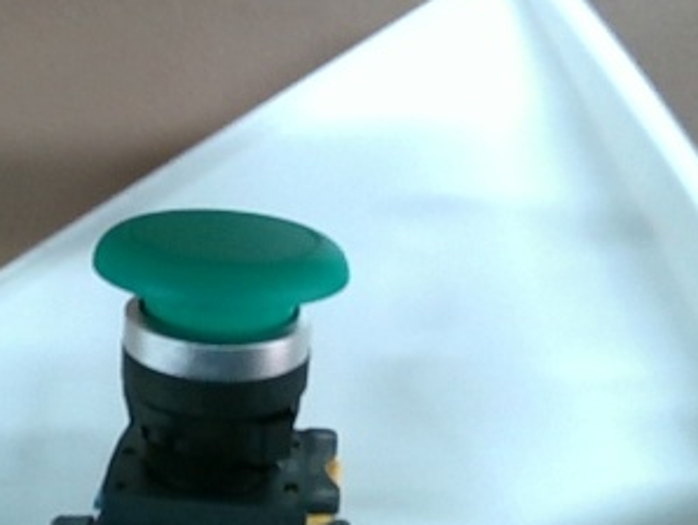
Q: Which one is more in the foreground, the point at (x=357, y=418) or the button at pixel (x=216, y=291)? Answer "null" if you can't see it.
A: The button at pixel (x=216, y=291)
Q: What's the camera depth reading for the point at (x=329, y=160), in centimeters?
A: 27.9 centimeters
